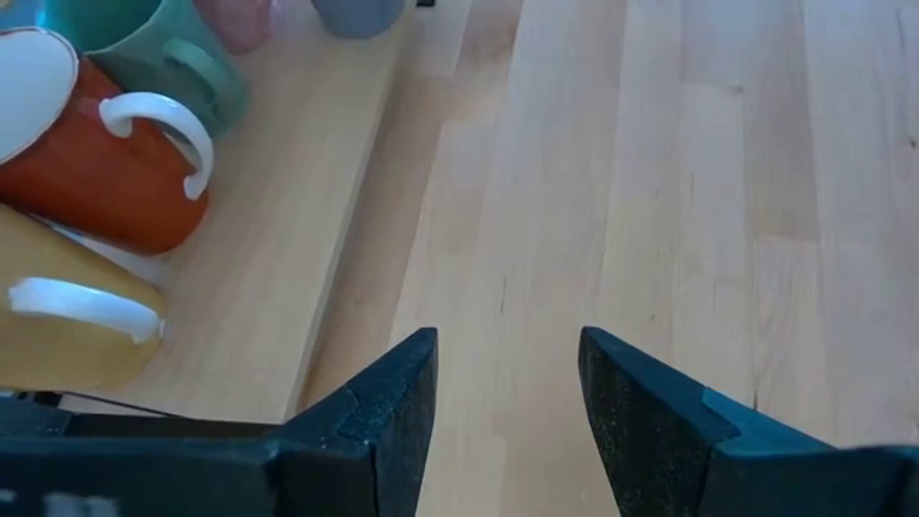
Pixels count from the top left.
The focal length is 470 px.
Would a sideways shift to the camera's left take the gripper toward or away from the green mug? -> toward
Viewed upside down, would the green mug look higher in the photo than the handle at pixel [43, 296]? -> no
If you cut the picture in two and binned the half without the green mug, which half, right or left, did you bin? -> right
